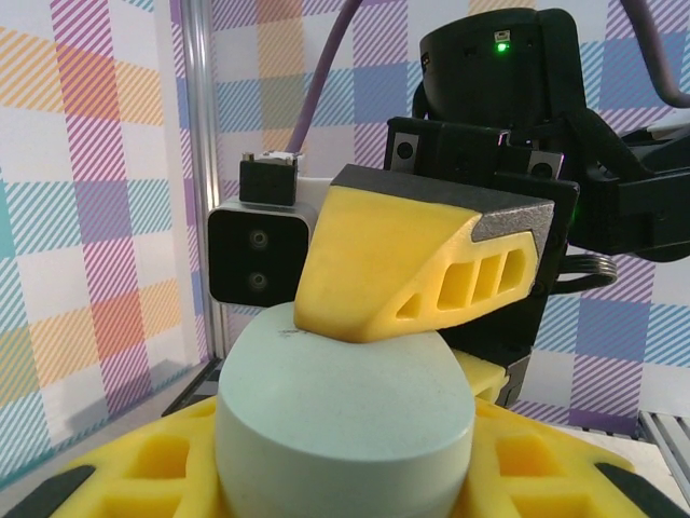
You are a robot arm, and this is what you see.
The estimated depth of the pale green charging case at (x=345, y=431) from the camera is 5.0 centimeters.
The estimated depth of the spot at pixel (x=525, y=253) from the camera is 9.6 centimeters.
The estimated depth of the spot at pixel (x=522, y=379) from the camera is 13.8 centimeters.
The estimated depth of the spot at pixel (x=143, y=358) from the camera is 70.9 centimeters.
The estimated depth of the spot at pixel (x=133, y=168) from the camera is 66.9 centimeters.
